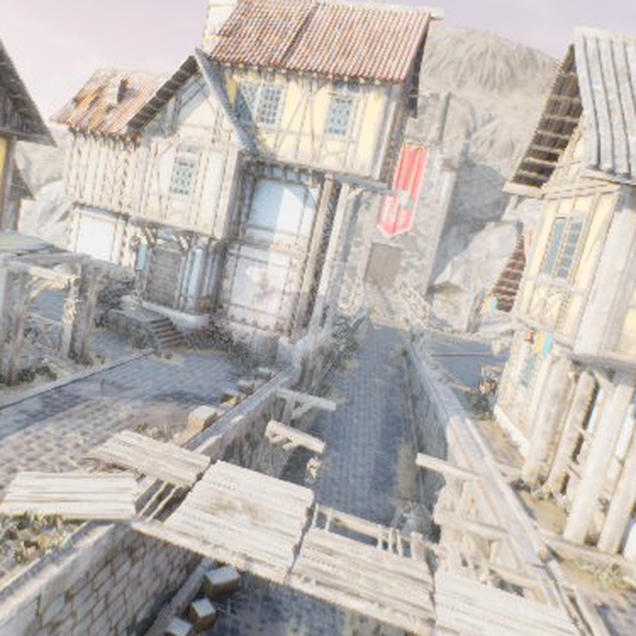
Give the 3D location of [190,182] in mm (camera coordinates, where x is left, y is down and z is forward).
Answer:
(4577, -4850, 18646)

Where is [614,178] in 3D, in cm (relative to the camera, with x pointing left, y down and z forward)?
(-477, -230, 940)

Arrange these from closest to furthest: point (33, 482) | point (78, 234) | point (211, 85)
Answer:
point (33, 482)
point (211, 85)
point (78, 234)

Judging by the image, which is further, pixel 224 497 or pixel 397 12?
pixel 397 12

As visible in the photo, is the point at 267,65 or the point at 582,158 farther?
the point at 267,65

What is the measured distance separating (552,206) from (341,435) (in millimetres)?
11929

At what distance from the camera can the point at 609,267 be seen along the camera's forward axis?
10.0m

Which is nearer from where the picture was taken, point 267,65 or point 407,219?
point 267,65

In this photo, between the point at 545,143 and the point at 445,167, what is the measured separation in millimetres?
40112

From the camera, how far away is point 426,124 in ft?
183

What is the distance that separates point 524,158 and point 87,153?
54.9 ft

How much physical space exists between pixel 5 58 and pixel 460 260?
151ft

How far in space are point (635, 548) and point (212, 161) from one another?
15.4 metres

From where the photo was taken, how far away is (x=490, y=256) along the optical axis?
52.7 m

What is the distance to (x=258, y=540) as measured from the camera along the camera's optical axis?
8.75 m

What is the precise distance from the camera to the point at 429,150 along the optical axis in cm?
5124

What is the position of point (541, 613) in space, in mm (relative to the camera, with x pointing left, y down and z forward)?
(-3322, 4452, 8980)

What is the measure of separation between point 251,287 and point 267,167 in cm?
434

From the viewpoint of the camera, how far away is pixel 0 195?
1474cm

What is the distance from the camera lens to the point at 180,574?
38.1ft

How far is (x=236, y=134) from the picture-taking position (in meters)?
17.3

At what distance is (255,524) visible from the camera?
906 cm

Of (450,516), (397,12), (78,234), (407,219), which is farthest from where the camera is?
(407,219)
